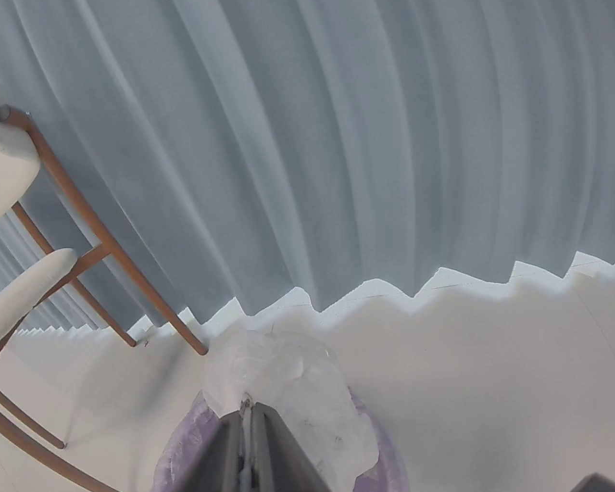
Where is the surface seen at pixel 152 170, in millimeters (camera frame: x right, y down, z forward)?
(-346, -188, 499)

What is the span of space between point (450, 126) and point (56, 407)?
1.449 metres

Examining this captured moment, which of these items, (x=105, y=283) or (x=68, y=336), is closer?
(x=105, y=283)

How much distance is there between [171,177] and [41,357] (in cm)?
140.3

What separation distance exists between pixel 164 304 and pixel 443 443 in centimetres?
61.4

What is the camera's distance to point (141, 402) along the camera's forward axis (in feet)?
1.647

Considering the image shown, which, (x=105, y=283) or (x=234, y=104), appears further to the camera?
(x=105, y=283)

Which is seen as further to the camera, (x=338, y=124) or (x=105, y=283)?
(x=105, y=283)

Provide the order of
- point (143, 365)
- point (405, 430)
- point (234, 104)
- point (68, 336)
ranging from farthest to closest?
point (68, 336), point (143, 365), point (234, 104), point (405, 430)

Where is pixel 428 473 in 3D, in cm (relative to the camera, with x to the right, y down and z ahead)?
(21.1, 33.3, 27.7)

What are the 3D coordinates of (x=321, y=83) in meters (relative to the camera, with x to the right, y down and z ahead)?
(0.034, -0.278, 0.402)

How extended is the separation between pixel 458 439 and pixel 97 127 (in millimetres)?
908

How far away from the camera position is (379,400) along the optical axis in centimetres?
40.8

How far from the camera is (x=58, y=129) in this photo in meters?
0.407

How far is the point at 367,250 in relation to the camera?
1.940ft

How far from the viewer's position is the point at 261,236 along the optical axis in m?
0.577

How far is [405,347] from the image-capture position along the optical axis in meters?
0.486

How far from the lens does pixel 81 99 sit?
359mm

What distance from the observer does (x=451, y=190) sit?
1.607ft

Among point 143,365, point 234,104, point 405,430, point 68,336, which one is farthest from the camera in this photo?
point 68,336

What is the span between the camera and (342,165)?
0.481 m

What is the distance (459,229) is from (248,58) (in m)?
0.523

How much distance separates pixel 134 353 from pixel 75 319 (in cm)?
45.1
